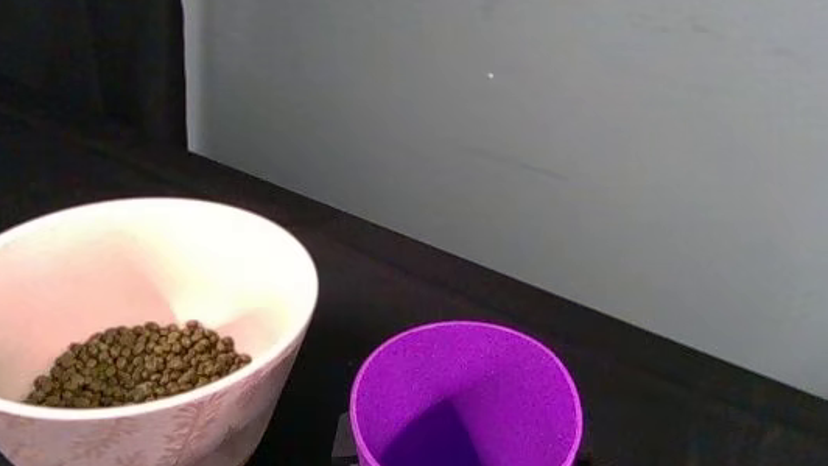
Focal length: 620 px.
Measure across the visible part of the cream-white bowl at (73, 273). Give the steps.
Physical size ≈ 13.0 cm
Edge pixels: (5, 454), (254, 214)
Size in the image = √((254 − 5)² + (454 − 214)²) = 346 px
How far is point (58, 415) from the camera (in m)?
0.169
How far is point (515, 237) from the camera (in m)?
0.742
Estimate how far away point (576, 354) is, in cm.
34.7
